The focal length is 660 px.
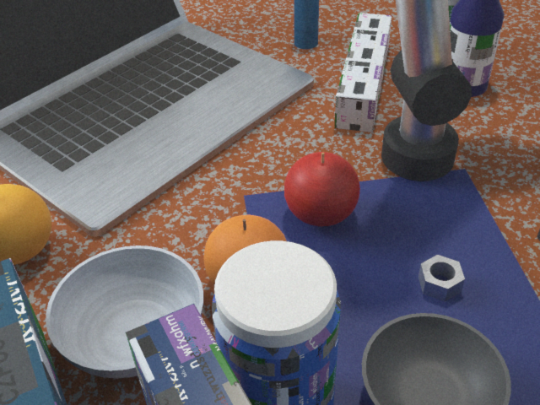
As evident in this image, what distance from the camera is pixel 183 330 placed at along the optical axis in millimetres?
324

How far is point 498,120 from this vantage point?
28.51 inches

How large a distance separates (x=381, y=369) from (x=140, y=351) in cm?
22.7

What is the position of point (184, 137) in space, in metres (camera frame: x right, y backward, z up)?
(-0.090, -0.696, 0.068)

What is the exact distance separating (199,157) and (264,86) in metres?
0.141

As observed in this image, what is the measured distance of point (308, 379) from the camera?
0.393 m

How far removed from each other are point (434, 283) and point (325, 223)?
10.8 cm

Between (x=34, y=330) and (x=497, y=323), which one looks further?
(x=497, y=323)

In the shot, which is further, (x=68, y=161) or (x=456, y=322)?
(x=68, y=161)

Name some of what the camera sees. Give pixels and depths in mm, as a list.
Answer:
- jar (278, 323): 364 mm
- bowl (116, 305): 547 mm

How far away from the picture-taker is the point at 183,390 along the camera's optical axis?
30.0 cm

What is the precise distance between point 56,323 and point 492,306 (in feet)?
1.130

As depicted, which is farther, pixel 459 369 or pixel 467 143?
pixel 467 143

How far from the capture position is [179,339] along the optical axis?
32.0 centimetres

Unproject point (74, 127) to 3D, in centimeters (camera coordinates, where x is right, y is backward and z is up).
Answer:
(-21.0, -71.3, 8.0)

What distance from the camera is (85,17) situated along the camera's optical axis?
2.576ft

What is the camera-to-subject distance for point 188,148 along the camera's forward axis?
0.683 m

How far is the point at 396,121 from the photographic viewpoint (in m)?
0.665
